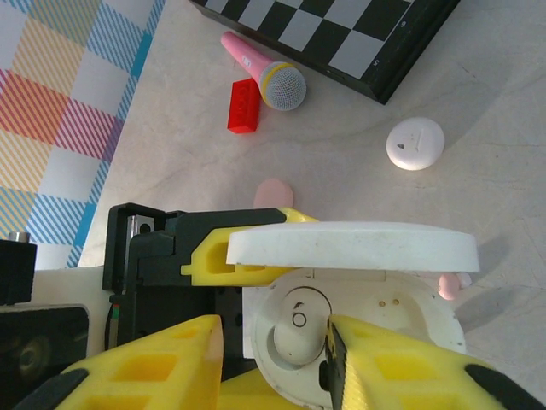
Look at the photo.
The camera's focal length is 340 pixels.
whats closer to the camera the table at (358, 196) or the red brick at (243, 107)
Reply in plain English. Looks like the table.
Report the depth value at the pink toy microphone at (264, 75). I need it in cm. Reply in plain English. Estimated at 37.1cm.
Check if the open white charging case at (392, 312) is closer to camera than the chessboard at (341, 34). yes
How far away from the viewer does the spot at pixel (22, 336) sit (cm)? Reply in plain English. It's 7.8cm away.
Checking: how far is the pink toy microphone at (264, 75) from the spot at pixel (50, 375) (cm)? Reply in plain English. I get 34.7cm.
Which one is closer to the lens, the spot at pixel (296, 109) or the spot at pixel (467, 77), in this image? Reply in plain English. I'd say the spot at pixel (467, 77).
